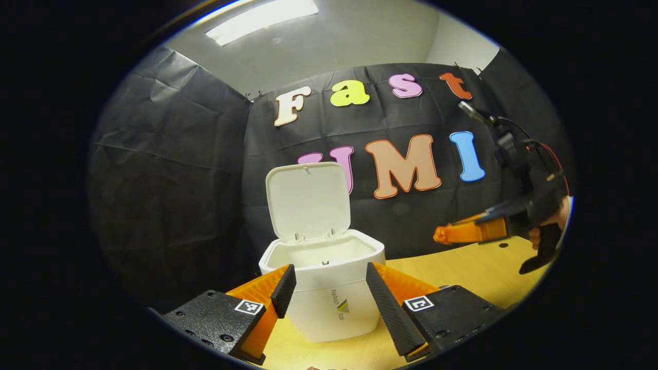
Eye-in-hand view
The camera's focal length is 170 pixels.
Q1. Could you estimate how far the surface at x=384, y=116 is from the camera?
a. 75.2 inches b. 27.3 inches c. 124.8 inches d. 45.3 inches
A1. b

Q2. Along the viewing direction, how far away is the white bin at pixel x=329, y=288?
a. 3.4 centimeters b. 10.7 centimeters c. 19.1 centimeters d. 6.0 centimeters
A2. c

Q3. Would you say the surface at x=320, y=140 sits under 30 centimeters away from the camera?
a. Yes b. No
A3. b

